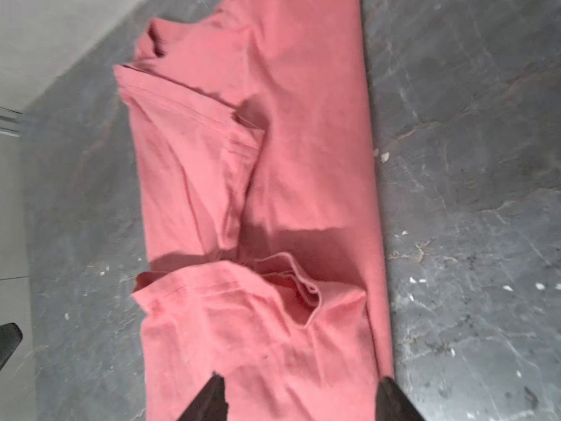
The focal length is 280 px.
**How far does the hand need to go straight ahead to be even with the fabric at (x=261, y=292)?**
about 0.097 m

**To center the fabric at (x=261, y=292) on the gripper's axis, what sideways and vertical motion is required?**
left by 0.027 m / down by 0.041 m

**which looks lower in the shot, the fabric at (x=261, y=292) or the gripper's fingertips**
the gripper's fingertips

